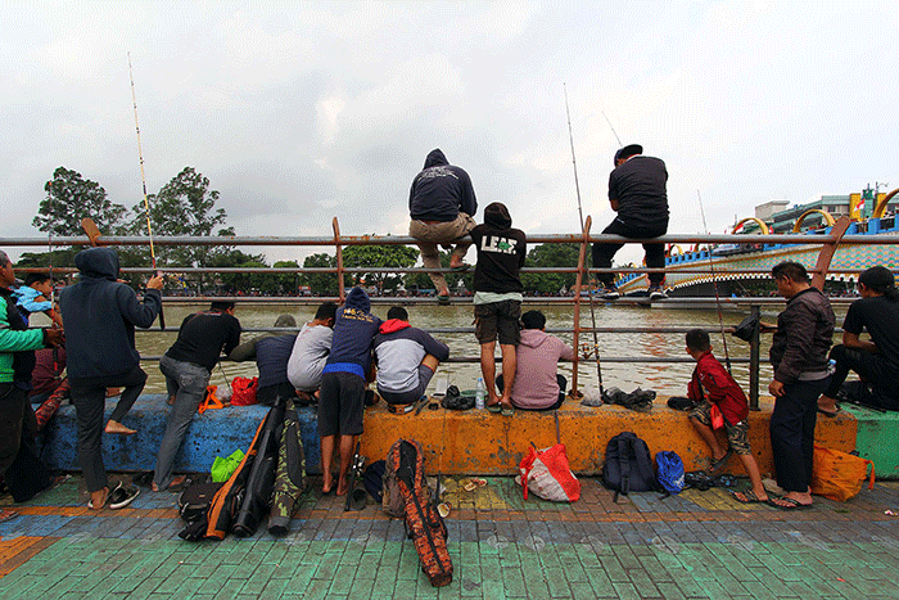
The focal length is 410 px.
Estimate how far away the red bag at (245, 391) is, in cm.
419.9
